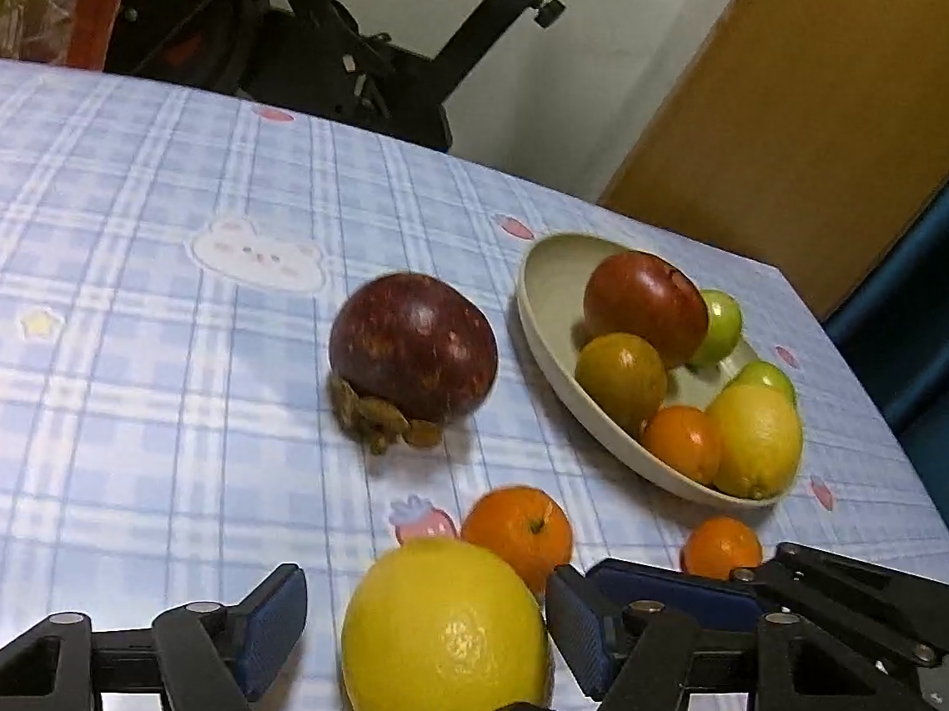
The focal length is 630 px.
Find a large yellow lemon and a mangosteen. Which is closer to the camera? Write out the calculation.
Large yellow lemon: at (444, 643), depth ≈ 12.7 cm
Mangosteen: at (411, 360), depth ≈ 19.9 cm
Comparison: 12.7 < 19.9
Closer: large yellow lemon
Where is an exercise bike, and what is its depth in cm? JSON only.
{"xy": [410, 83], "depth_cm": 93.1}
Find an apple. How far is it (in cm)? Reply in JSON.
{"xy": [645, 310], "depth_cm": 28.0}
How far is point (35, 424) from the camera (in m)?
0.177
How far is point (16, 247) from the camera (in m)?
0.216
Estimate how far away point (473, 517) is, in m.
0.201
